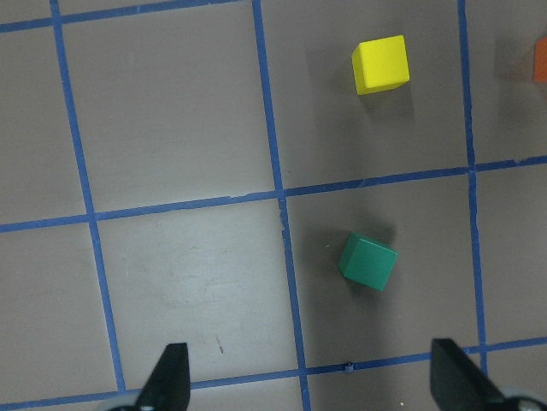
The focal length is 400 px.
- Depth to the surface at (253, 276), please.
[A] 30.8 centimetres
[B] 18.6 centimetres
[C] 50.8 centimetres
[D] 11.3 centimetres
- [C]
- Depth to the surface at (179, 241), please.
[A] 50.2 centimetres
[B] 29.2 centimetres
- [A]
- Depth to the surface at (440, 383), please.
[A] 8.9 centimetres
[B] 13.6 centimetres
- [B]
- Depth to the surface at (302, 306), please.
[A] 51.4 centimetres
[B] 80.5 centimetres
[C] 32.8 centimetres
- [A]
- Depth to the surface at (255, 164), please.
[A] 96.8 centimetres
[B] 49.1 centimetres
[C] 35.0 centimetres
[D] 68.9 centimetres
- [B]
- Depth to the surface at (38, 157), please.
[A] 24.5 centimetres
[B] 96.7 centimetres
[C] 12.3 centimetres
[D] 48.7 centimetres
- [D]
